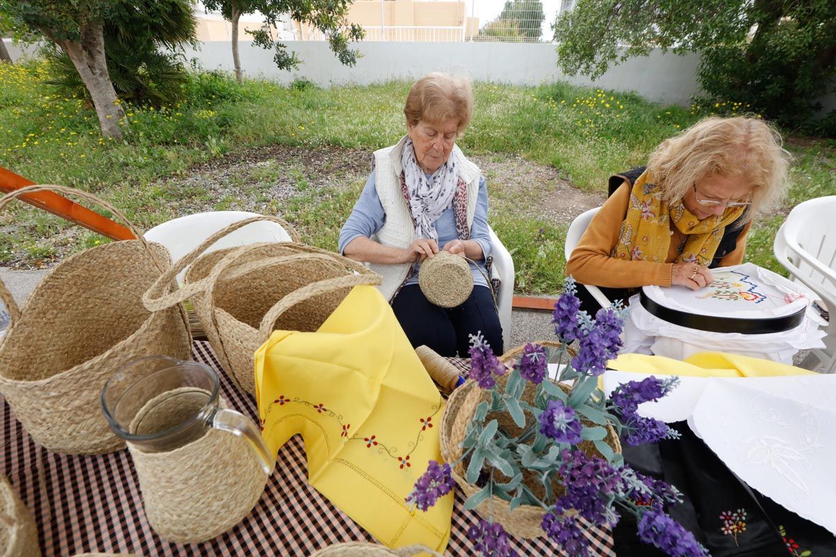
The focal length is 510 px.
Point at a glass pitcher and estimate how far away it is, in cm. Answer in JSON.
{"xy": [173, 407], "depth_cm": 60.1}
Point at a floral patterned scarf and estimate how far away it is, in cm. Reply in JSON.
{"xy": [657, 227], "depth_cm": 126.1}
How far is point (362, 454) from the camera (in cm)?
67.1
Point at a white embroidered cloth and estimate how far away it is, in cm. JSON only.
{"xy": [726, 303], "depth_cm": 109.7}
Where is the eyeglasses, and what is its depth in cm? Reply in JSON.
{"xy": [718, 203], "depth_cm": 114.7}
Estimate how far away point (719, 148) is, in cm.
112.0
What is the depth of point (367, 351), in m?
0.665
